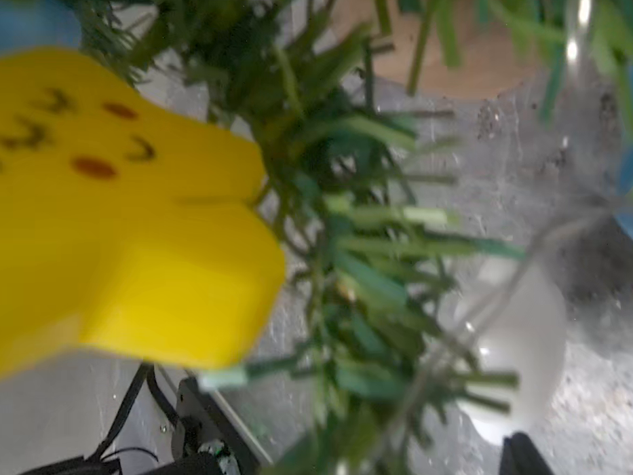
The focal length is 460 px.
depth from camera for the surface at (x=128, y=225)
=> 0.061 meters
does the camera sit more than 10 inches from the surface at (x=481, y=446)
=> nope
